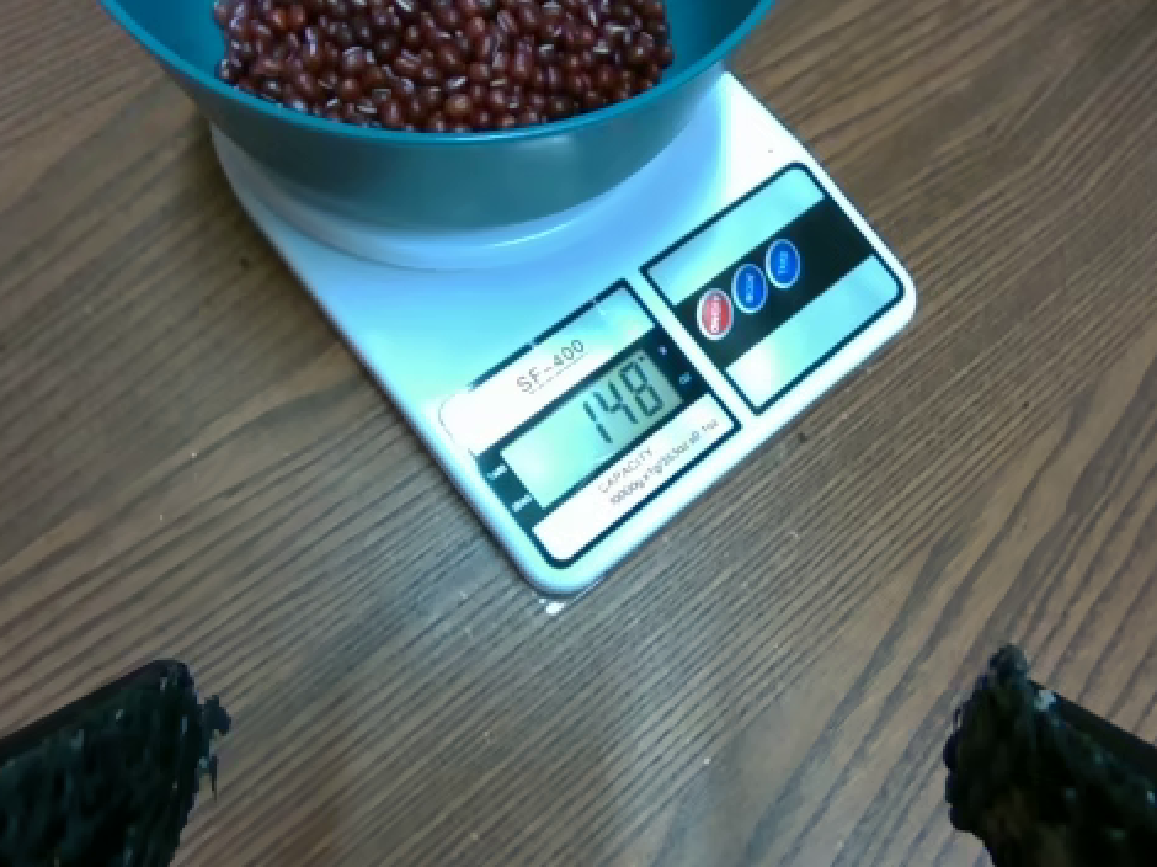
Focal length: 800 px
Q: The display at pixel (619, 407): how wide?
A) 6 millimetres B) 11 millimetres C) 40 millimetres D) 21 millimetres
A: D
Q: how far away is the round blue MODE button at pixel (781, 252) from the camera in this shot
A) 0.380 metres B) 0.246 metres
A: B
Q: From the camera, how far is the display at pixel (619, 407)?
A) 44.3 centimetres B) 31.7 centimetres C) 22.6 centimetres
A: C
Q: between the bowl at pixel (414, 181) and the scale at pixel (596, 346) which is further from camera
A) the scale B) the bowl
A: A
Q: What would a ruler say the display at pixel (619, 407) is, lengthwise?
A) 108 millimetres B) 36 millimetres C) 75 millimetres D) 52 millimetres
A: D
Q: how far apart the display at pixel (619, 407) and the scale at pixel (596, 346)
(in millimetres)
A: 19 millimetres.
